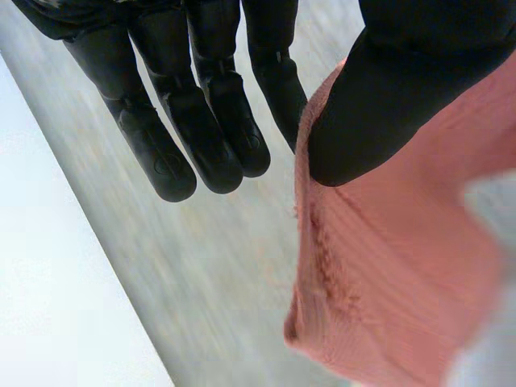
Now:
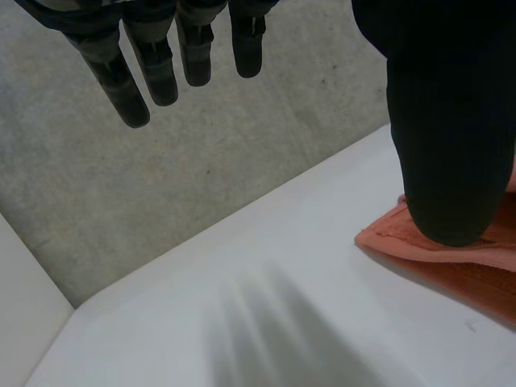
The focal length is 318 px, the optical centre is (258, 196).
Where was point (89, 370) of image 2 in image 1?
out of view
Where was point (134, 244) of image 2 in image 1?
out of view
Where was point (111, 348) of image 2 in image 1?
out of view
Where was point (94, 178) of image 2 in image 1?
[247, 322]
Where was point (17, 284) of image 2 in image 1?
out of view
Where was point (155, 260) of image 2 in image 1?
out of view
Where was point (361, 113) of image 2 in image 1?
out of view
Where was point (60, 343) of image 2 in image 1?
out of view
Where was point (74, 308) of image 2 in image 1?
out of view
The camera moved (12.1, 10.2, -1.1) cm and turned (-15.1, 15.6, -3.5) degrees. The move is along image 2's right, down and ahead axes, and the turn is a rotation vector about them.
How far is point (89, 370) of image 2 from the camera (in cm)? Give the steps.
In image 1: out of view, so can't triangulate
Estimated depth ≈ 34.5 cm
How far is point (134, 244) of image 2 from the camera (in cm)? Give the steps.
In image 1: out of view, so can't triangulate
Estimated depth ≈ 63.1 cm
